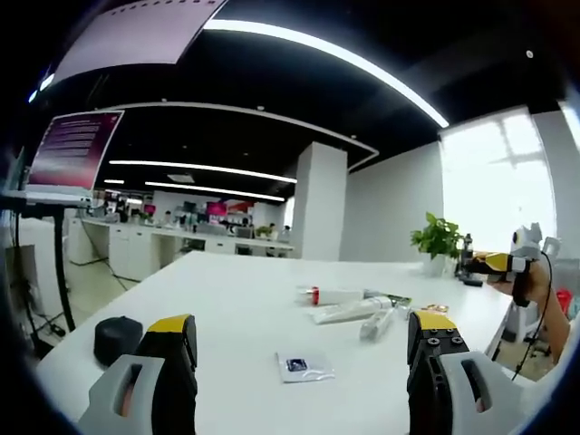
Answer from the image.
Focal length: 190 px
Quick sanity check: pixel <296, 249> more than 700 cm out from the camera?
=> no
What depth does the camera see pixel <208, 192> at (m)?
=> 5.185 m, roughly.
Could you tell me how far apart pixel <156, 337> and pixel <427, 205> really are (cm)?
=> I'd say 301.5 cm.
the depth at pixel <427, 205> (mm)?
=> It's 2327 mm away.
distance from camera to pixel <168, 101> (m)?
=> I'd estimate 1.876 m.
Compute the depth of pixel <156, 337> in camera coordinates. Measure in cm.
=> Pixel <156, 337> sits about 6.2 cm away.
